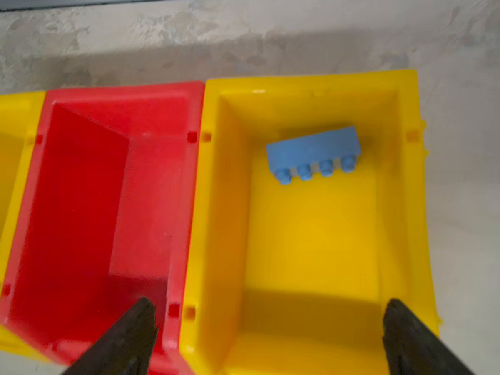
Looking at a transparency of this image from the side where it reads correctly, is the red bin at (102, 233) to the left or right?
left
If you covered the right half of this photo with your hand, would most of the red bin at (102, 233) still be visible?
yes
